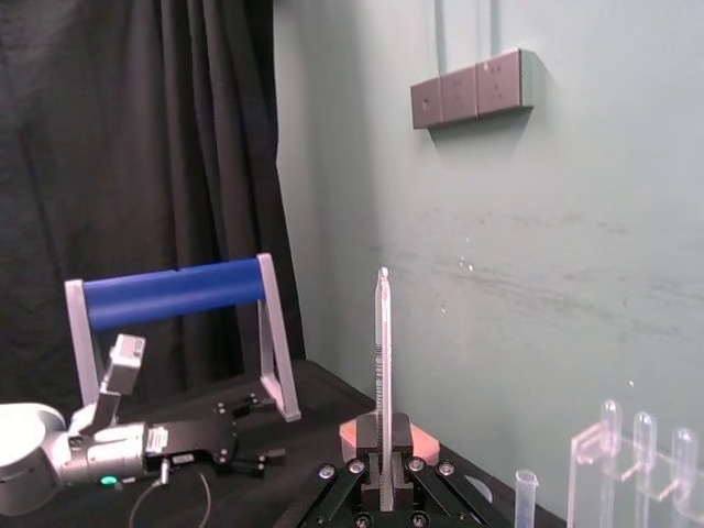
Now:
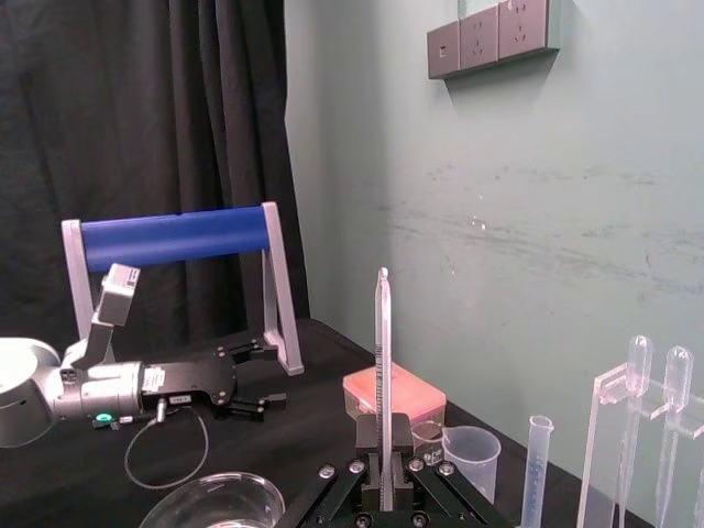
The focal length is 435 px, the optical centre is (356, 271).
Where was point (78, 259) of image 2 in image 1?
[81, 318]
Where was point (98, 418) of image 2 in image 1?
[103, 481]
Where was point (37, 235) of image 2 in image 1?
[34, 282]
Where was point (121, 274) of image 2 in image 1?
[128, 345]
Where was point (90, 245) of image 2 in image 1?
[92, 304]
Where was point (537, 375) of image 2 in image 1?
[528, 412]
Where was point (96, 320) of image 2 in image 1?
[104, 390]
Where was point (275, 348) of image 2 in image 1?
[274, 401]
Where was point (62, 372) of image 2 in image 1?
[69, 439]
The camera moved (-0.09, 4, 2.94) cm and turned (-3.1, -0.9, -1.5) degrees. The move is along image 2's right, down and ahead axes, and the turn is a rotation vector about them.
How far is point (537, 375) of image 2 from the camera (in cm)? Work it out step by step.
In image 1: (528, 412)
Lens distortion: small
Corrected for the turn = (528, 412) rotated by (3.1, 0.9, 1.5) degrees = (530, 392)
Shift in y = 392 - 375 = 17 px
Pixels from centre = 392 - 271 = 121 px
Depth = (focal length * move down - pixels from centre * move ahead) / shift = (435 * 4 - 121 * 2.94) / 17 = (1740 - 355.74) / 17 = 1384.26 / 17 = 81.4 cm
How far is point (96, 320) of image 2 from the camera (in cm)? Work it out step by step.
In image 1: (104, 390)
Lens distortion: small
Corrected for the turn = (104, 390) rotated by (3.1, 0.9, 1.5) degrees = (114, 358)
Shift in y = 358 - 320 = 38 px
Pixels from centre = 358 - 271 = 87 px
Depth = (focal length * move down - pixels from centre * move ahead) / shift = (435 * 4 - 87 * 2.94) / 38 = (1740 - 255.78) / 38 = 1484.22 / 38 = 39.1 cm
